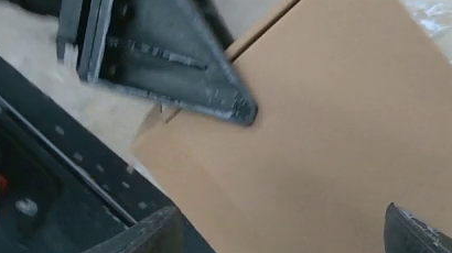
<question>Determine the axial distance between the fingertips and the box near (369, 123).
[A] 4.7 centimetres
[B] 7.9 centimetres</question>
<answer>[B] 7.9 centimetres</answer>
<question>To center the gripper on the box, go left or right?
[A] right
[B] left</question>
<answer>[A] right</answer>
